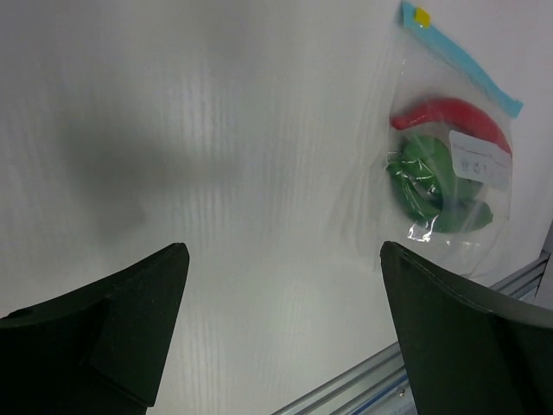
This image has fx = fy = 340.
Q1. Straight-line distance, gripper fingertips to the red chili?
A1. 197 millimetres

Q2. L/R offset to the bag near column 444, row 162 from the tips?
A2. right by 119 millimetres

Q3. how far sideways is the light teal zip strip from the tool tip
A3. right by 105 millimetres

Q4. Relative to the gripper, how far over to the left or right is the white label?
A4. right by 161 millimetres

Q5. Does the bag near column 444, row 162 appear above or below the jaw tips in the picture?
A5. above

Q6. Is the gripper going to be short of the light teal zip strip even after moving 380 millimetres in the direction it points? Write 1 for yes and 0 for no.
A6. 0

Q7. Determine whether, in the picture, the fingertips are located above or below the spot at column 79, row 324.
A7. above

